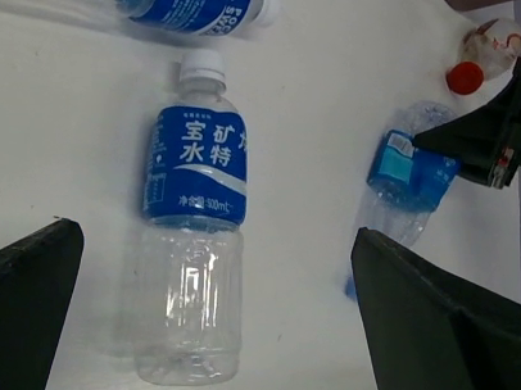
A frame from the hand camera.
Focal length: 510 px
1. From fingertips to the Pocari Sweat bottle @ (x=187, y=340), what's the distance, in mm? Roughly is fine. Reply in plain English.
The gap between the jaw tips and the Pocari Sweat bottle @ (x=187, y=340) is about 215 mm.
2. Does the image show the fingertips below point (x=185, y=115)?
Yes.
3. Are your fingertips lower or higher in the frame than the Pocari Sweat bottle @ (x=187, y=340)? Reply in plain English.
The fingertips are higher in the frame.
